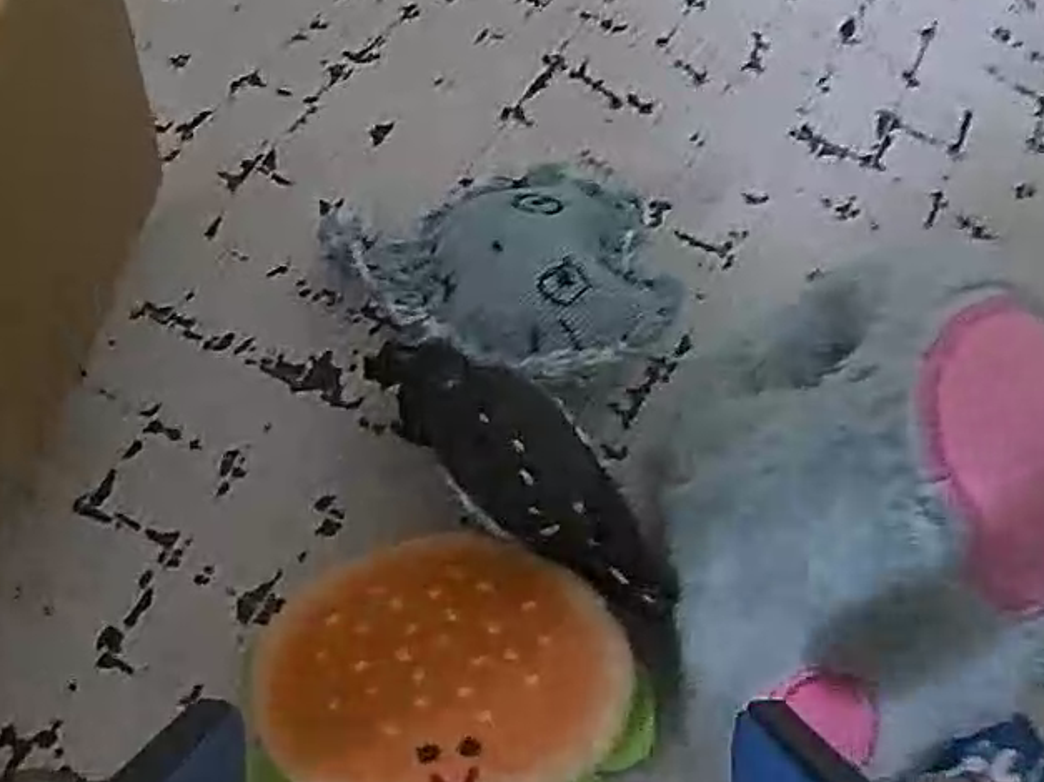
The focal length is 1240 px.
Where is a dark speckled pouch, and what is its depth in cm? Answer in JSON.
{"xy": [531, 466], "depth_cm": 19.5}
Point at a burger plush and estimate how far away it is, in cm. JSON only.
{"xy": [448, 683], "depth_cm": 18.2}
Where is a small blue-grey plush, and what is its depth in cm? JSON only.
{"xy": [541, 285], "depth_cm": 23.3}
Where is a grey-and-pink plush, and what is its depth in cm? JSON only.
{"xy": [923, 501], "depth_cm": 17.0}
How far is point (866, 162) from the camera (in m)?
0.297
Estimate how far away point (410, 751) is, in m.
0.176
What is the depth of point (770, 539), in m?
0.182
